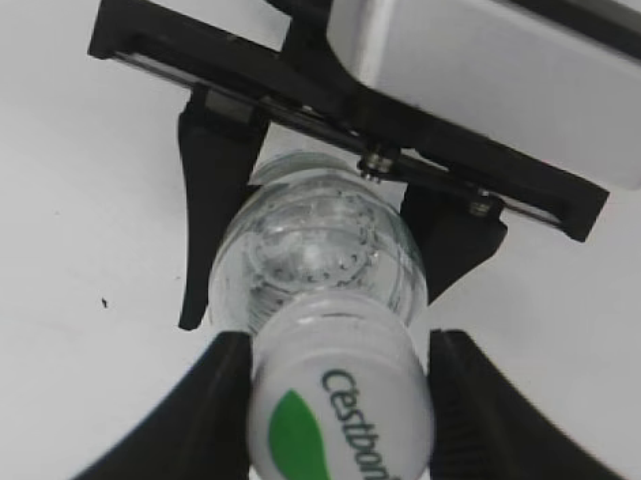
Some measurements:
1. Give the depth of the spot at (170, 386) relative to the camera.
287mm
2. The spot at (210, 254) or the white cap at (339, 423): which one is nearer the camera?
The white cap at (339, 423)
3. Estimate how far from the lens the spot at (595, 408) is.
316mm
